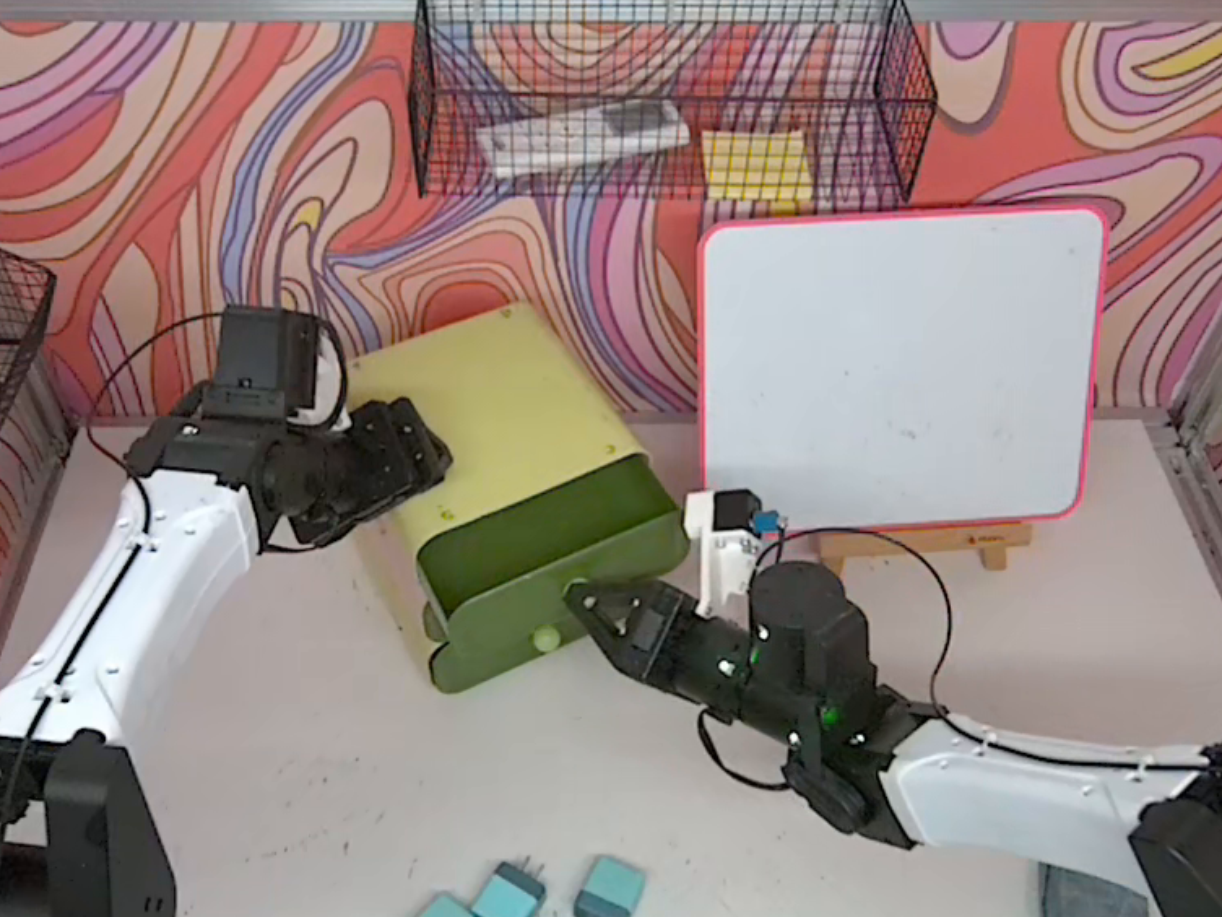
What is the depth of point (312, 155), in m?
1.038
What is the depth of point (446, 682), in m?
0.995
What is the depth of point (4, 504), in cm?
116.9
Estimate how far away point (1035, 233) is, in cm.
99.4
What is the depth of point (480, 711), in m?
1.021
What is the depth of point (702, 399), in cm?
102.4
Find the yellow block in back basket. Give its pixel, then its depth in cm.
(787, 186), 84.7 cm
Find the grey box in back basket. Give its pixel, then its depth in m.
(564, 139), 0.901 m
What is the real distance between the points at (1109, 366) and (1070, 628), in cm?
32.2
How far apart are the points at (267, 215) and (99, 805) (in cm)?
73.7
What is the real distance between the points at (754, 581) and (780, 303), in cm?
36.4
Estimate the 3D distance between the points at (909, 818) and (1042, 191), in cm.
66.5
